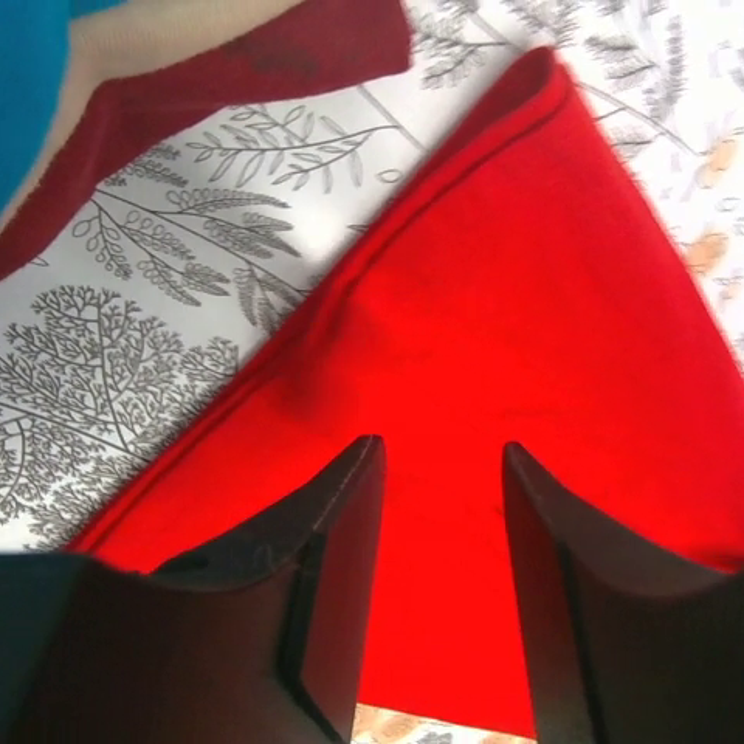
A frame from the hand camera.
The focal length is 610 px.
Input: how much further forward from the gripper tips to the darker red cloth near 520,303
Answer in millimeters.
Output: 67 millimeters
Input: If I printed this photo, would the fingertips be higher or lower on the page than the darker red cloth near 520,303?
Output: lower
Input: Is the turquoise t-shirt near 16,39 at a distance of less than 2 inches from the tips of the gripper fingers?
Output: no
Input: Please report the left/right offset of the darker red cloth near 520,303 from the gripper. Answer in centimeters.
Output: right 2.6 centimeters
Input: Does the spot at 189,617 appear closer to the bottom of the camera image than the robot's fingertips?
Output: yes
